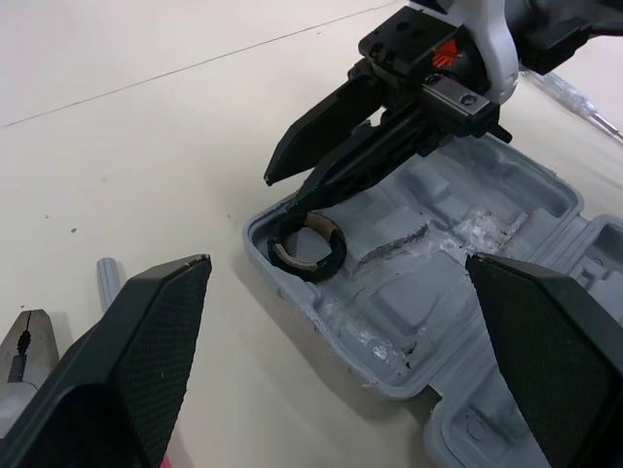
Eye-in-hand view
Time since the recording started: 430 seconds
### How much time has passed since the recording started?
430 seconds have passed since the recording started.

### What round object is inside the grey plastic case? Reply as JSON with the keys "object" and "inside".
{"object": "black ring-shaped roll", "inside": "grey plastic case"}

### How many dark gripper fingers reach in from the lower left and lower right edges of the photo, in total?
Two fingers.

### Checking: how far is the black tape roll seen at column 307, row 245 from my camera right now? Give it in centimeters.
Approx. 21.6 cm

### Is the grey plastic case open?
Yes, it is open.

### I want to know how far point column 518, row 394 is from the camera. Give it in centimeters.
Approx. 8.0 cm

